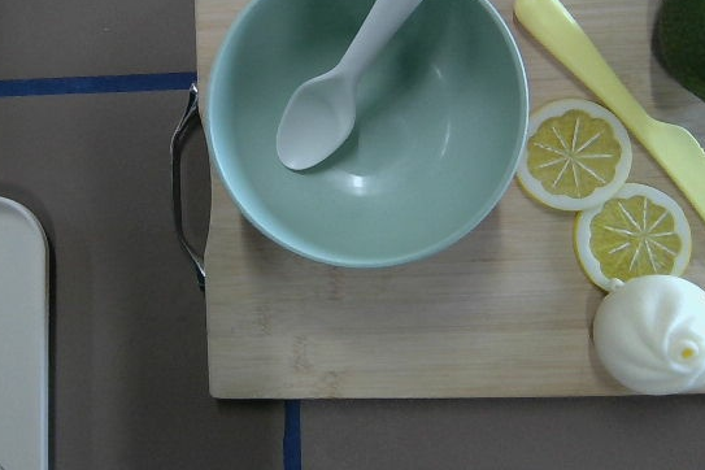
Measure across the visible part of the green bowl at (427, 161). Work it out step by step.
Physical size ≈ 13.5 cm
Opposite edges: (218, 55), (515, 165)
Apparent size = √((515 - 218)² + (165 - 55)²) = 317 px
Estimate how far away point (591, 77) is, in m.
0.317
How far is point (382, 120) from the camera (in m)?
0.308
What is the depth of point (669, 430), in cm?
32.2
